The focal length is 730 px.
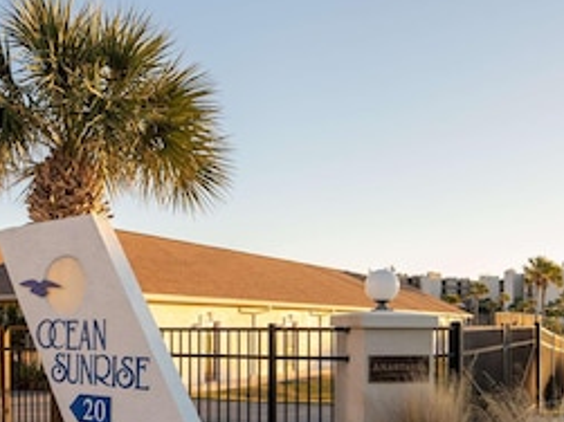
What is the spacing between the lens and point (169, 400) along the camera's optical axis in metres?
6.52

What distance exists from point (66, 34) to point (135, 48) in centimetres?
85

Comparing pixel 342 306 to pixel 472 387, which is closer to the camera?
pixel 472 387

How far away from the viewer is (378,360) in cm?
729

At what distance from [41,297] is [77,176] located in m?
2.22

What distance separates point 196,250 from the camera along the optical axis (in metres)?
30.9

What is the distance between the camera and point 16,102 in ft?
30.1

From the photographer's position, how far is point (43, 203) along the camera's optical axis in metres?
9.30

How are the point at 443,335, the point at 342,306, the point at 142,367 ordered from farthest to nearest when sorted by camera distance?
1. the point at 342,306
2. the point at 443,335
3. the point at 142,367

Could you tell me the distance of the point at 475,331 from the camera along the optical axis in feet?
30.3

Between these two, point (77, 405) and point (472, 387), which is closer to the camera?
point (77, 405)

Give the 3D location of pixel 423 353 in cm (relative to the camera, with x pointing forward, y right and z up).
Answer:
(751, 143, -147)

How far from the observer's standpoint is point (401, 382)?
287 inches

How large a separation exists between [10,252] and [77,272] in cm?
106

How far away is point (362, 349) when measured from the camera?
7247 mm

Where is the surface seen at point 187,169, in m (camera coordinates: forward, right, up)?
(9.73, -1.26, 0.53)

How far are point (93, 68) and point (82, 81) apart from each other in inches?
8.4

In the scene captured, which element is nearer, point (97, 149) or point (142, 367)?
point (142, 367)

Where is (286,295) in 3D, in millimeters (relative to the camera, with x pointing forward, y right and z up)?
(29699, 138, -3467)

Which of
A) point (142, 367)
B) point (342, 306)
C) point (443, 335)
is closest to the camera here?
point (142, 367)

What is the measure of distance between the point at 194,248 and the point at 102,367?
79.8 feet

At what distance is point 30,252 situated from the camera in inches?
299

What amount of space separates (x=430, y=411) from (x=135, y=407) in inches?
107
